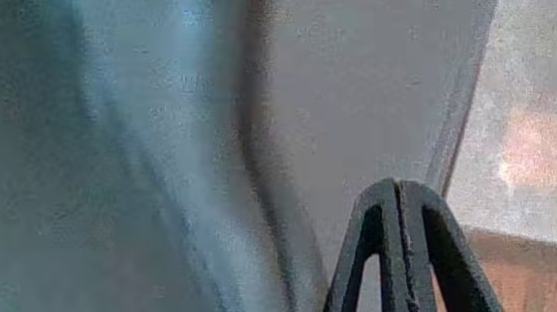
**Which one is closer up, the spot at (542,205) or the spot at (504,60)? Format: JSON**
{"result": "spot at (542,205)"}

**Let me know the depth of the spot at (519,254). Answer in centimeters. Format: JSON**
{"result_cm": 84.2}

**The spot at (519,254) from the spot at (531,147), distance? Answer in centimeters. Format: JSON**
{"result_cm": 18.1}

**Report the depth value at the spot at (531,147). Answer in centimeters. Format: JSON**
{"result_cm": 93.6}

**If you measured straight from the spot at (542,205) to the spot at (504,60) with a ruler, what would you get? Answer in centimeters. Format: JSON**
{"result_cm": 27.5}

